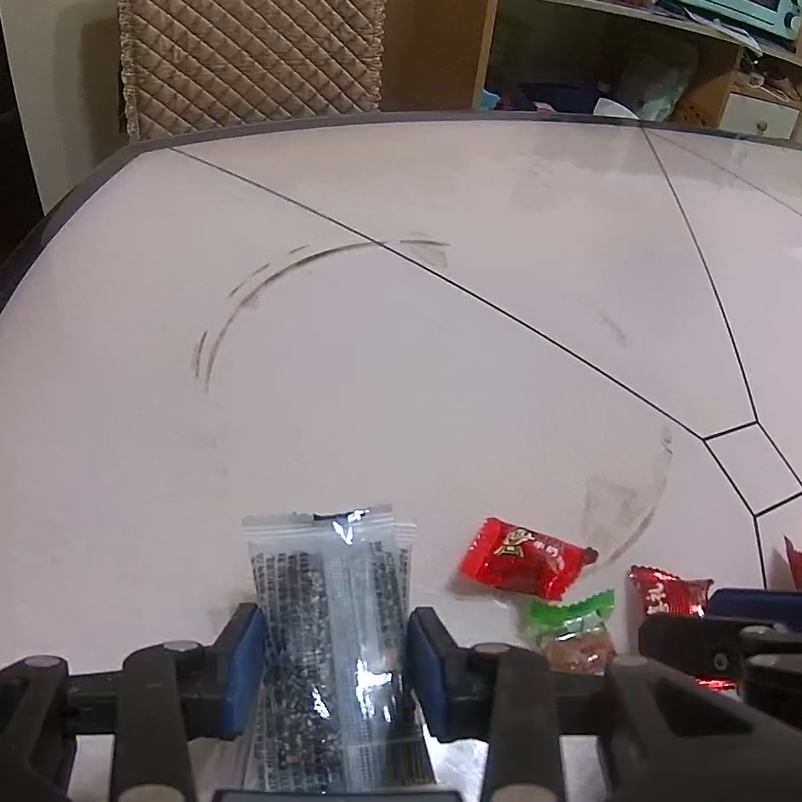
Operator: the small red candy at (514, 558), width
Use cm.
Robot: Around 2 centimeters.
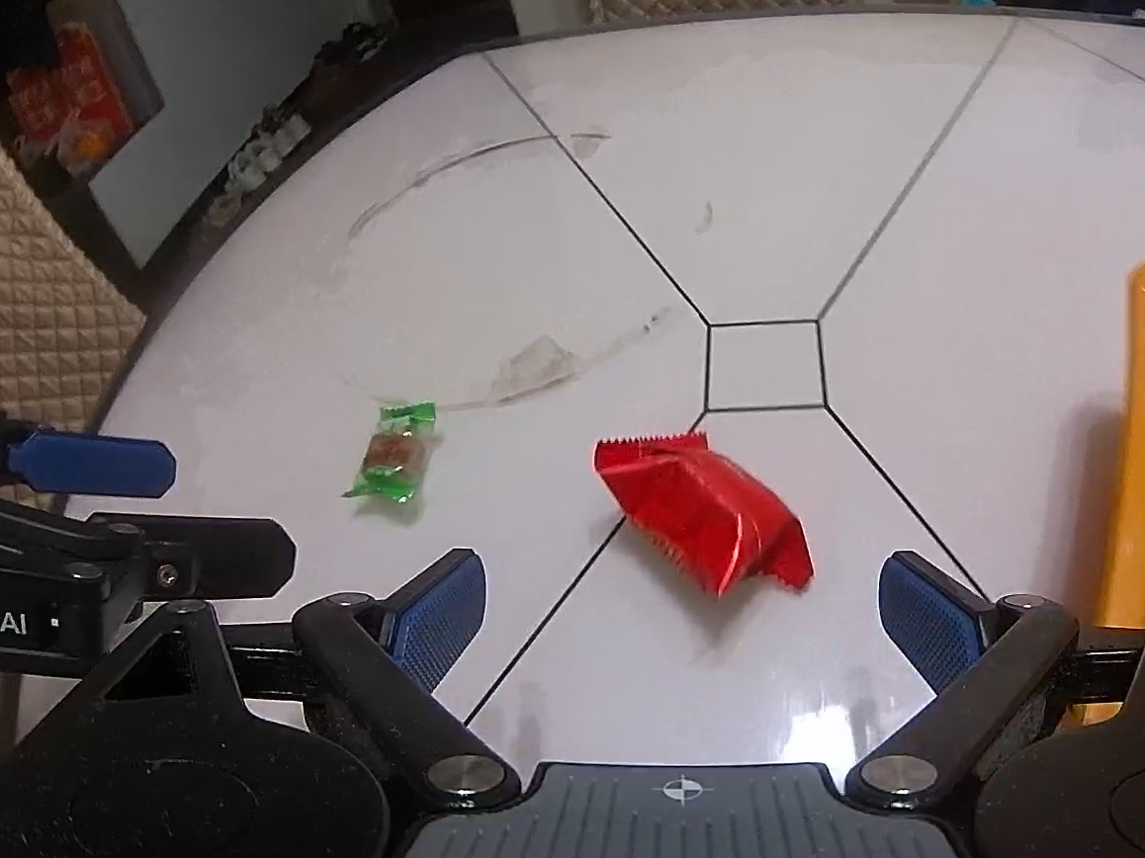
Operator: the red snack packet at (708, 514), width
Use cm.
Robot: Around 3 centimeters.
